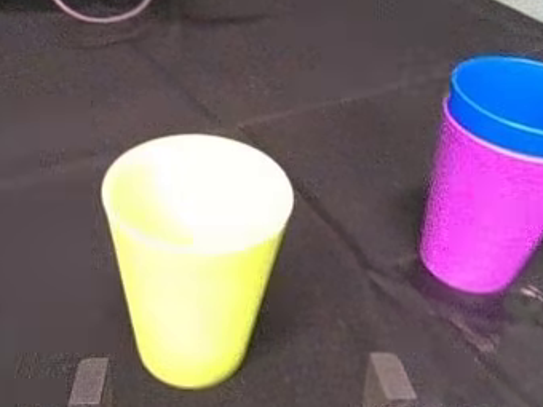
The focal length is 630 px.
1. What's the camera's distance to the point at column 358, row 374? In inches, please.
Looks like 10.2 in.
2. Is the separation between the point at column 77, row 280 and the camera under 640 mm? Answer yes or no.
yes
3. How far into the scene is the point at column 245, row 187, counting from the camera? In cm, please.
Around 23.2 cm.
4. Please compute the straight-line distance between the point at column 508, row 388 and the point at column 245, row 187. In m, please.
Approximately 0.134 m.
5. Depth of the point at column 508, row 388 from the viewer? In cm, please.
Its depth is about 26.4 cm.
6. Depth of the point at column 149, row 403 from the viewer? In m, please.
Looks like 0.238 m.
